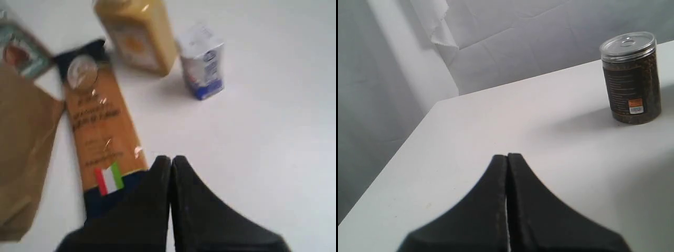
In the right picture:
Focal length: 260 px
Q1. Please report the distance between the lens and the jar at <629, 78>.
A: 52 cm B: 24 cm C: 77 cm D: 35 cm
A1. D: 35 cm

